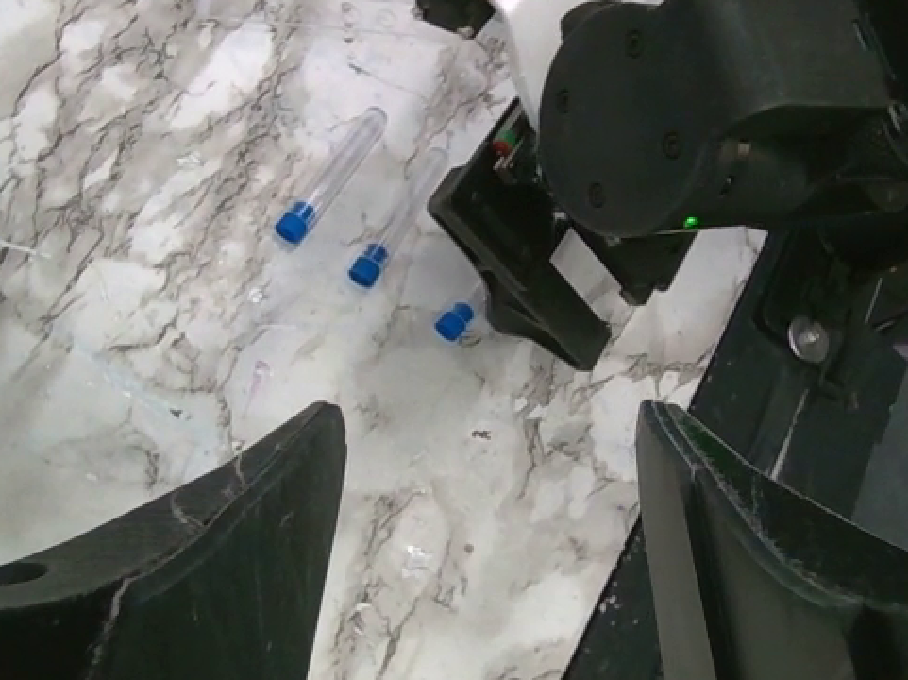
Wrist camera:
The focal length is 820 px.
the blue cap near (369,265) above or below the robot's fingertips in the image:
above
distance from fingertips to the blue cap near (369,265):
246 millimetres
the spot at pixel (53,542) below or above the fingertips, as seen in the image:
below
